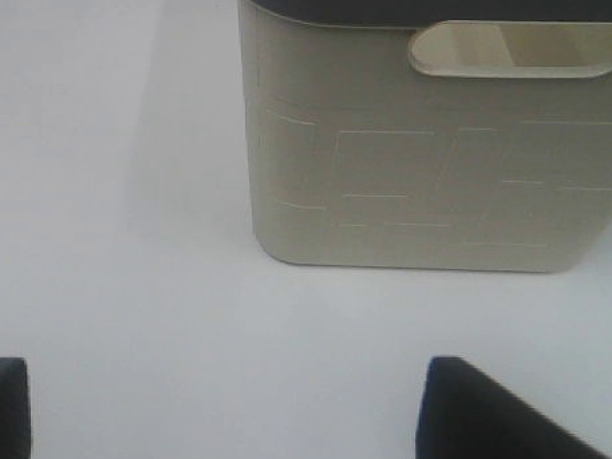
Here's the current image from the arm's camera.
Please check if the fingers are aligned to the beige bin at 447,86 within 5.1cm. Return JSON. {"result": false}
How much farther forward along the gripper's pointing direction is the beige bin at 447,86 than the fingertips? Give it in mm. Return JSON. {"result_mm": 203}
